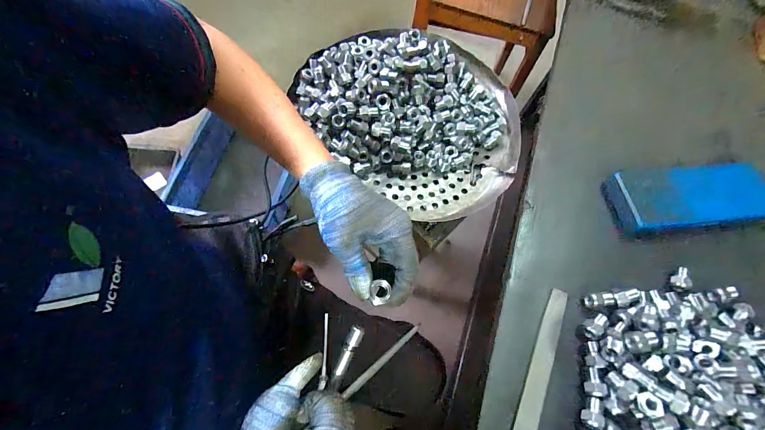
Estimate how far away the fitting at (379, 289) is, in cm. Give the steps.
Edge pixels: (380, 279), (380, 305)
True span ~ 2.3 cm
Span in pixels = 305 - 279 = 26 px
Focal length ~ 330 px
Depth = focal length * true span / span in pixels = 330 * 2.3 / 26 = 29.2 cm
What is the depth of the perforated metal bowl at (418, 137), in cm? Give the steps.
Edge pixels: (318, 51), (494, 201)
True span ~ 38.2 cm
Span in pixels = sqrt((494 - 318)**2 + (201 - 51)**2) = 231 px
Depth = focal length * true span / span in pixels = 330 * 38.2 / 231 = 54.6 cm
